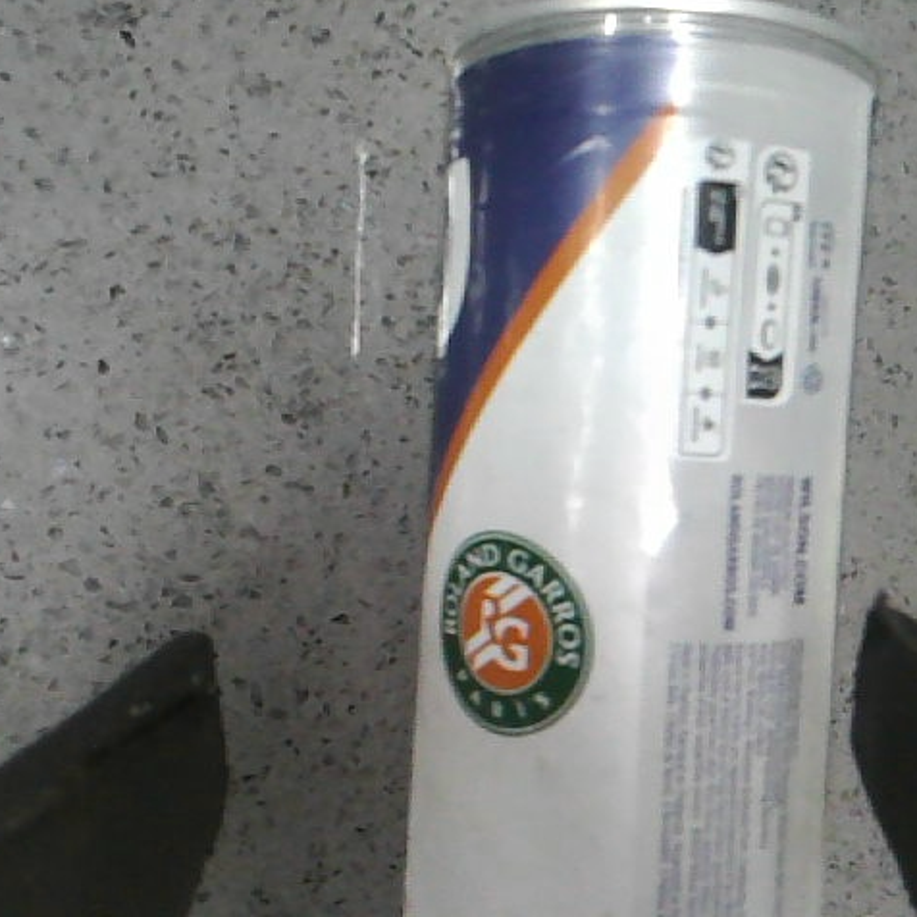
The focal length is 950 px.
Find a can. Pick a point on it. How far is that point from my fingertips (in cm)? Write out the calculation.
Where the fingertips would meet: pixel (546, 692), depth ~ 11.7 cm
Can: pixel (654, 253), depth ~ 11.8 cm
Forward = object depth - fingertip depth = 11.8 - 11.7 = 0.1 cm
Right of the fingertips ~ 1.3 cm
Down from the fingertips ~ -5.4 cm
Straight-line distance = sqrt(forward**2 + right**2 + down**2) = sqrt(0.1**2 + 1.3**2 + (-5.4)**2) = 5.6 cm
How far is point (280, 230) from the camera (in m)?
0.18
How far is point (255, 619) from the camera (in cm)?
18.1
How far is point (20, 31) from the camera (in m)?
0.16
